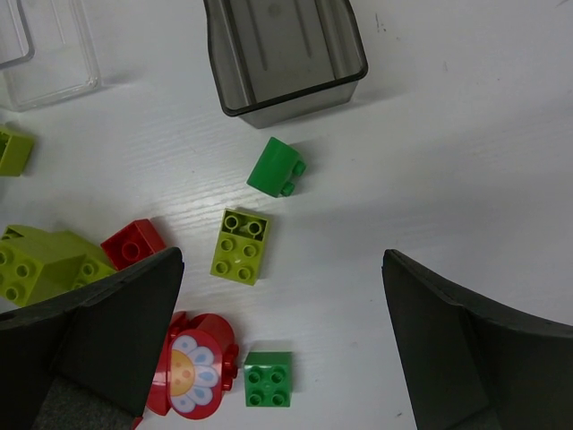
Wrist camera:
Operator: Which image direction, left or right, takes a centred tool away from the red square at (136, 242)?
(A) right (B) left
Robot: A
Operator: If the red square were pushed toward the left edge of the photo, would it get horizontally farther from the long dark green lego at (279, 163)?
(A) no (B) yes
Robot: B
